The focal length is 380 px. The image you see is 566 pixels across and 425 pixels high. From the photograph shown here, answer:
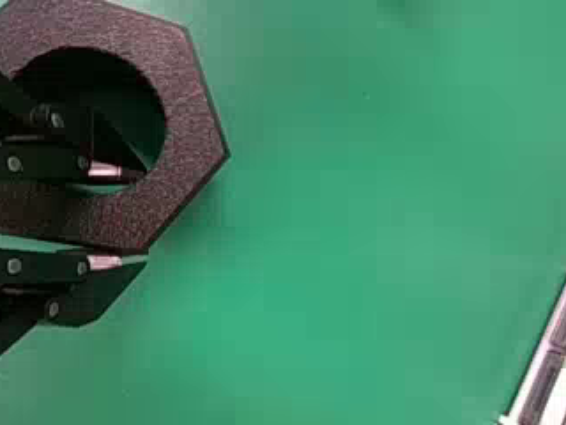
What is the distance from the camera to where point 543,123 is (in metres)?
0.325

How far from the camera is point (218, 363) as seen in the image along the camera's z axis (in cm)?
22.2

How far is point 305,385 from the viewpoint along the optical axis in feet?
0.817

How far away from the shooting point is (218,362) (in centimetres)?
22.2

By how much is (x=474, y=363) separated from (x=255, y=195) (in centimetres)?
24.9

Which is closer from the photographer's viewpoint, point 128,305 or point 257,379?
point 128,305

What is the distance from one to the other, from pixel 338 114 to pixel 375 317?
143 mm

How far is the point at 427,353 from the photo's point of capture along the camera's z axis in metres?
0.293

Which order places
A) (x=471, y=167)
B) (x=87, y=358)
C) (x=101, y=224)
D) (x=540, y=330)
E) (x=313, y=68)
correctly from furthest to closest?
(x=540, y=330) > (x=471, y=167) > (x=313, y=68) > (x=87, y=358) > (x=101, y=224)

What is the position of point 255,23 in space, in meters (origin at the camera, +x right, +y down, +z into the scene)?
(-0.015, -0.104, 0.211)

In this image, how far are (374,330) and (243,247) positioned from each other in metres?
0.119

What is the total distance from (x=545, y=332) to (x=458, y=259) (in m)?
0.143

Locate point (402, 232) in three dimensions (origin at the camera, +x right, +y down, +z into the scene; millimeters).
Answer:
(86, 15, 270)

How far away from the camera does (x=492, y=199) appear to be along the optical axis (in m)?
0.307

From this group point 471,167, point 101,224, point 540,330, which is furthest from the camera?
point 540,330

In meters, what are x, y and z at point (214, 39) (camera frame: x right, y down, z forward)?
(-0.036, -0.091, 0.203)

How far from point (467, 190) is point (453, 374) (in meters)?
0.153

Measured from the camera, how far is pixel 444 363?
303 millimetres

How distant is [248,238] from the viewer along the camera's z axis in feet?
0.730

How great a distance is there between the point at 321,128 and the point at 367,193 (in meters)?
0.055

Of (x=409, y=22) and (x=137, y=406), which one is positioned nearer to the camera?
(x=137, y=406)

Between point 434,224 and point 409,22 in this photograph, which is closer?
point 409,22

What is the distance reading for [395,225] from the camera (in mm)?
267
